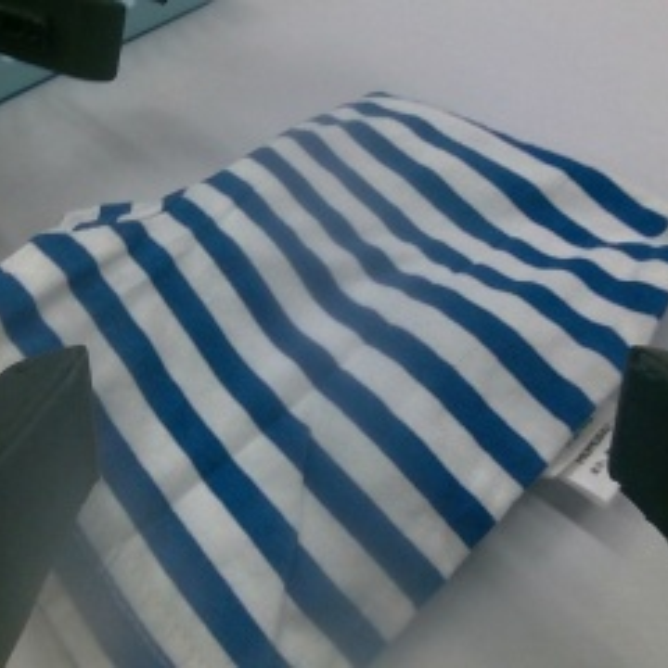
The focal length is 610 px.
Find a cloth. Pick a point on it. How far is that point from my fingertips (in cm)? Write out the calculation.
Where the fingertips would meet: pixel (345, 367), depth ≈ 11.2 cm
Cloth: pixel (321, 346), depth ≈ 16.6 cm
Forward = object depth − fingertip depth = 16.6 − 11.2 = 5.4 cm
Right of the fingertips ≈ -0.2 cm
Down from the fingertips ≈ -0.3 cm
Total distance = √(forward² + right² + down²) = √(5.4² + (-0.2)² + (-0.3)²) = 5.4 cm
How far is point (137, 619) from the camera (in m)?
0.130
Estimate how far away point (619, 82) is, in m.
0.249
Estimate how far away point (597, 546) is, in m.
0.139
